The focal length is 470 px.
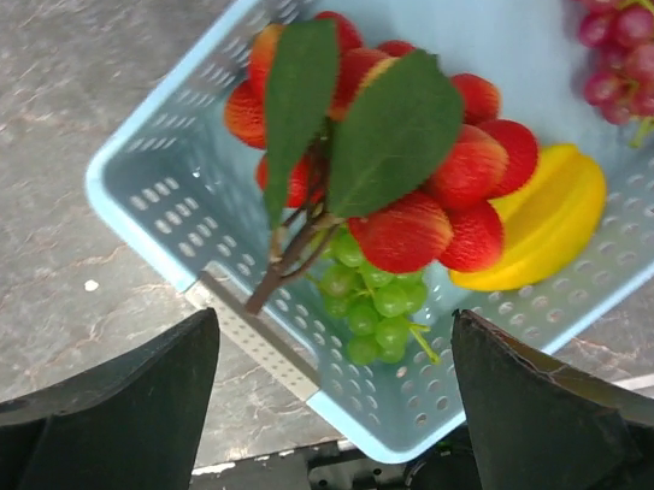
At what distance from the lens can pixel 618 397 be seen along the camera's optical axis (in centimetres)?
7.7

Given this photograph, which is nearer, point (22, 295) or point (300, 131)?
point (300, 131)

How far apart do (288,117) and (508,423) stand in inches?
5.06

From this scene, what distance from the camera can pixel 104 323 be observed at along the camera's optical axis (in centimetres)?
30.2

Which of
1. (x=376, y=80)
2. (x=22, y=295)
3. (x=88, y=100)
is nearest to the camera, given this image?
(x=376, y=80)

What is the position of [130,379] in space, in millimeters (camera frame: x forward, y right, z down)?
(90, -38, 26)

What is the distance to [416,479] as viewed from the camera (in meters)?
0.32

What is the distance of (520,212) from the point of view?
24.4 cm

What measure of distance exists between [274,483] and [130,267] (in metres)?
0.19

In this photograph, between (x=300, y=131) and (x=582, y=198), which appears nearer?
(x=300, y=131)

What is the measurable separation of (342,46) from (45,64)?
0.537ft

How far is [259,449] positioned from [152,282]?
0.14 meters

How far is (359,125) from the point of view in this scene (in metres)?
0.17

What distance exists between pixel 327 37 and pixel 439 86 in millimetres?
47

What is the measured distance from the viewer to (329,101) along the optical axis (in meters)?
0.18

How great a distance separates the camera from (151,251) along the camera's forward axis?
0.668 ft

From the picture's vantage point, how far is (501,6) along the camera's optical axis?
25.8cm

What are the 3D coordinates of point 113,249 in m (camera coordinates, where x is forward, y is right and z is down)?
(0.289, -0.130, 0.003)

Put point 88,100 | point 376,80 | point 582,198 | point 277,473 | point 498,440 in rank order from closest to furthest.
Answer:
point 498,440 < point 376,80 < point 582,198 < point 88,100 < point 277,473

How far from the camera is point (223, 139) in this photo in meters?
0.27

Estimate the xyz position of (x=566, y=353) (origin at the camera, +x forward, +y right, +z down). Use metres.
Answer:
(0.320, 0.168, 0.076)

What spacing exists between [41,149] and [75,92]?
39 mm

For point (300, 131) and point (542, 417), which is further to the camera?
point (300, 131)
